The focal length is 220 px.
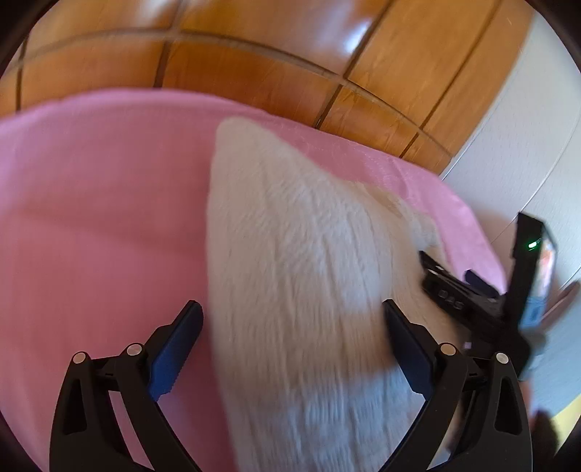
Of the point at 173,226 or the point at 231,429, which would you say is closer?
the point at 231,429

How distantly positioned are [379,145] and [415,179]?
19.8cm

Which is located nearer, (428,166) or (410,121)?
(410,121)

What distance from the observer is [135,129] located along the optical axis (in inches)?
6.93

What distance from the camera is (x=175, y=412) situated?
0.236 feet

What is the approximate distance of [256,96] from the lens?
1.277ft

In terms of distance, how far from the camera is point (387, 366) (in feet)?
0.32

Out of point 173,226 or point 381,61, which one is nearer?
point 173,226

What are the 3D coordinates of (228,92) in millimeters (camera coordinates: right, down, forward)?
(-124, -294, 359)

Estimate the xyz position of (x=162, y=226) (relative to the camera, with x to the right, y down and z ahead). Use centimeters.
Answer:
(-8.3, -1.0, 12.8)

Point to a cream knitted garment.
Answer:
[291, 236]

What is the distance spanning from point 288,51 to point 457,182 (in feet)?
3.11

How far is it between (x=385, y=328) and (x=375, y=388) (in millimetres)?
34

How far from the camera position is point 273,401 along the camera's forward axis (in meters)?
0.08

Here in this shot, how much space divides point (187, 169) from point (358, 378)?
194 millimetres

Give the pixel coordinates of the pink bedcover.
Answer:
(91, 218)

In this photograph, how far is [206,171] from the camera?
0.586 feet

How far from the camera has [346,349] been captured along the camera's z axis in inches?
3.83

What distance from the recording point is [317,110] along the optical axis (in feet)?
1.53
